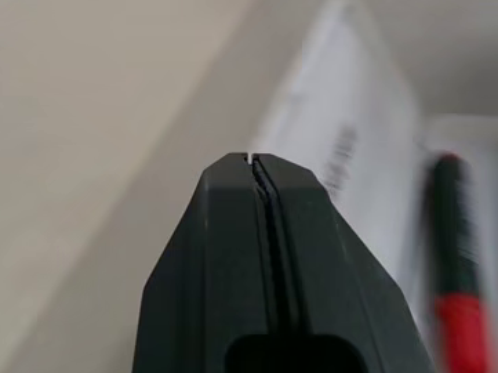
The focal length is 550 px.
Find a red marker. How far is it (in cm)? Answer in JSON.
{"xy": [460, 307], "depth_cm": 20.8}
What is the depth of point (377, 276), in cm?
6.7
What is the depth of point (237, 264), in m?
0.065
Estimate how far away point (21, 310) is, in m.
0.276
